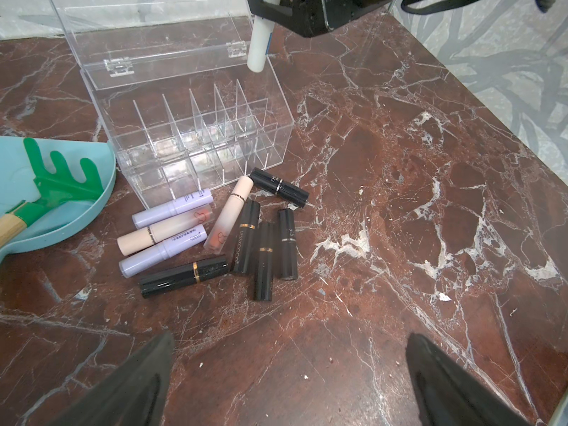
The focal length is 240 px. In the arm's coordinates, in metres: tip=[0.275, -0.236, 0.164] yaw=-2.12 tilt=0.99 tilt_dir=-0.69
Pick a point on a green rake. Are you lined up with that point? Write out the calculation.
Green rake: pixel (59, 176)
Going straight down, the gripper lands at: (252, 351)
Gap right in the picture ≈ -0.207 m
Gap up in the picture ≈ 0.145 m
Picture right, in the arm's axes = (cos(yaw), sin(yaw)) = (cos(-2.12), sin(-2.12)) = (-0.522, -0.853)
Picture up, in the arm's axes = (-sin(yaw), cos(yaw)) = (0.853, -0.522)
Move = gap right × picture right + gap up × picture up = -0.207 × (-0.522, -0.853) + 0.145 × (0.853, -0.522) = (0.232, 0.101) m
Target = tip + move = (0.275, -0.236) + (0.232, 0.101) = (0.507, -0.135) m
Length of the move = √(0.232² + 0.101²) = 0.253 m
Lined up (within 0.02 m)? 0.253 ≥ 0.02, so no
